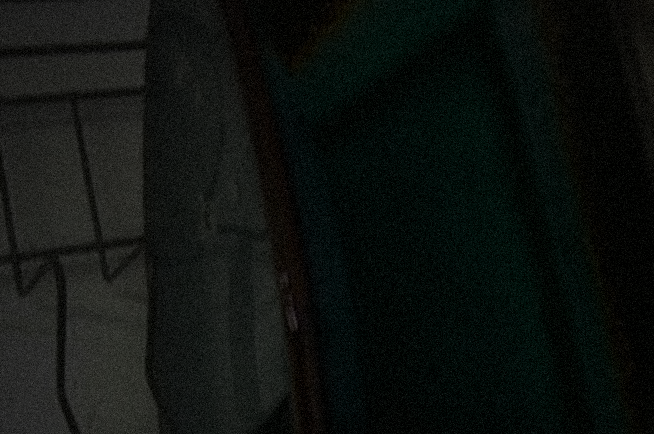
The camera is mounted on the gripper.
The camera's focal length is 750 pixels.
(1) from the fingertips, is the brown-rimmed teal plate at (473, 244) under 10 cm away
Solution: yes
